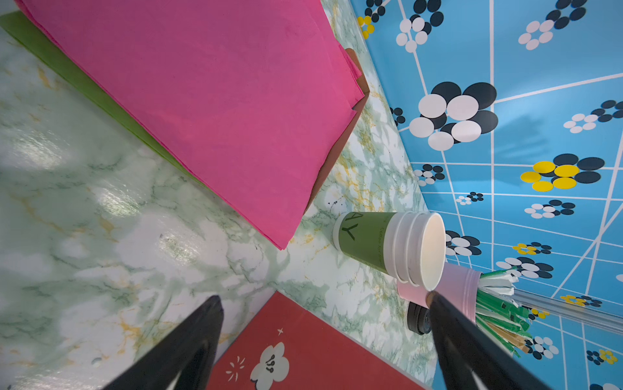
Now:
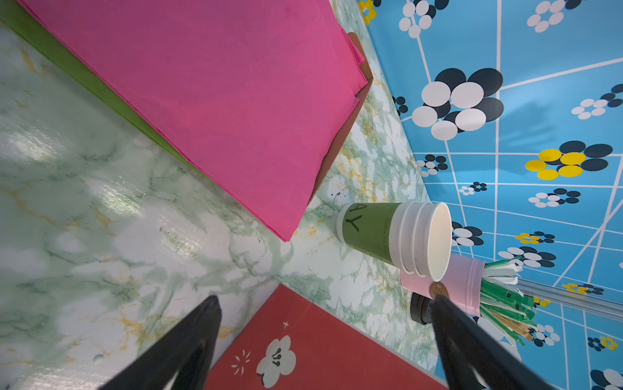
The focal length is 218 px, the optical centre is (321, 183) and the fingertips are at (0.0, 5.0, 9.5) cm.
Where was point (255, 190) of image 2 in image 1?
[252, 199]
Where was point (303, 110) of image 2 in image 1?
[301, 122]
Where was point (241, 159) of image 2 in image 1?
[240, 169]
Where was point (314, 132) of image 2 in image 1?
[312, 143]
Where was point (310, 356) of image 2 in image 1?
[303, 363]
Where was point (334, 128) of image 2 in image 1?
[331, 138]
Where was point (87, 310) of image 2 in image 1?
[87, 314]
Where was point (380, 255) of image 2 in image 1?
[375, 264]
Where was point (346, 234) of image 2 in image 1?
[342, 242]
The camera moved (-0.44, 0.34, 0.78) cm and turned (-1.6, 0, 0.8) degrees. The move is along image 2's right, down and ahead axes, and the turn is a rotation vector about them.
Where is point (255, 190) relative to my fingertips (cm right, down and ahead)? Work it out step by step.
Match in image 1: (252, 199)
Lens distortion: small
Without the rotation = (252, 199) rotated by (1.6, 0, -0.8) degrees = (252, 194)
Parallax in y = 194 - 190 = 4 px, too small to triangulate
Depth ≈ 17.3 cm
Right of the camera = (x - centre x) × depth / focal length = (255 - 321) × 17.3 / 218 = -5.2 cm
Down from the camera = (y - centre y) × depth / focal length = (190 - 183) × 17.3 / 218 = 0.6 cm
Offset = (right, down, depth) - fingertips = (-5.2, 0.6, 17.3) - (0.0, 5.0, 9.5) = (-5.2, -4.4, 7.8) cm
Between the fingers? no
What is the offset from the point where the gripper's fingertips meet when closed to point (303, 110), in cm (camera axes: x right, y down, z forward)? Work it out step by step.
Match in image 1: (301, 122)
Lens distortion: small
Without the rotation = (301, 122) rotated by (1.6, 0, -0.8) degrees = (300, 116)
Parallax in y = 116 - 110 = 6 px, too small to triangulate
Depth ≈ 22.8 cm
Right of the camera ≈ -1.8 cm
Down from the camera ≈ -7.2 cm
Offset = (right, down, depth) - fingertips = (-1.8, -7.2, 22.8) - (0.0, 5.0, 9.5) = (-1.8, -12.2, 13.3) cm
Between the fingers? no
